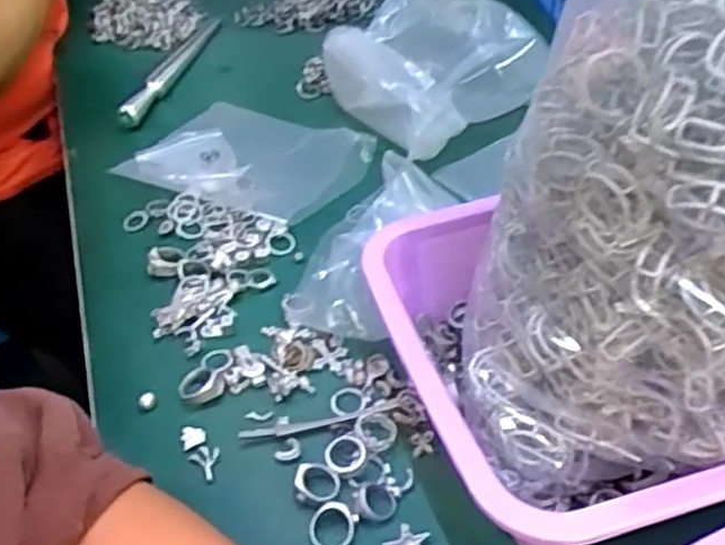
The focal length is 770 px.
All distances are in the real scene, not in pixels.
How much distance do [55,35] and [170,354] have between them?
50.6cm

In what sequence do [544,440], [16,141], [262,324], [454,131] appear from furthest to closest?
1. [16,141]
2. [454,131]
3. [262,324]
4. [544,440]

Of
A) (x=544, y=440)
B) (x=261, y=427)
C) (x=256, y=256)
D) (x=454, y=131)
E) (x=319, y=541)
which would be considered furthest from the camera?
(x=454, y=131)

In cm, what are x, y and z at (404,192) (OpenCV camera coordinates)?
(2.7, -5.1, 49.2)

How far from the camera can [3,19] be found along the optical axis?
2.124 feet

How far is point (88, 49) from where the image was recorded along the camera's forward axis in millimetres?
835

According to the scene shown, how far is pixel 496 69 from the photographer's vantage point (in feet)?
2.094

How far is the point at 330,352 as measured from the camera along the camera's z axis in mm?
492

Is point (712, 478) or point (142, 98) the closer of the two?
point (712, 478)

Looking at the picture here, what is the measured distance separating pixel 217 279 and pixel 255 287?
0.092ft

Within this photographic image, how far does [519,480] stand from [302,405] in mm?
145

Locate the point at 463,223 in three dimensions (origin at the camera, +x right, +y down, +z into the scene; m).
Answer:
(0.062, -0.030, 0.471)

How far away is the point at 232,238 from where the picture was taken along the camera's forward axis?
574mm

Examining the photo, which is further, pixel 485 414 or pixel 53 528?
pixel 485 414

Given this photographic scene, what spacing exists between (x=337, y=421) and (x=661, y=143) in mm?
262

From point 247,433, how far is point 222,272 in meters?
0.142

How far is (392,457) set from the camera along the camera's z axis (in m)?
0.436

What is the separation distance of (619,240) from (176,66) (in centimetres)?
61.7

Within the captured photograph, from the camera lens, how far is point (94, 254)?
1.934ft

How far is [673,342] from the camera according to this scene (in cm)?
30.2

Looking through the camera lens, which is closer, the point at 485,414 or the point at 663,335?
the point at 663,335

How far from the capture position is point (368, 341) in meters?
0.488

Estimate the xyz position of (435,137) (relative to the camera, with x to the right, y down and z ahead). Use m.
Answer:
(0.058, -0.108, 0.613)
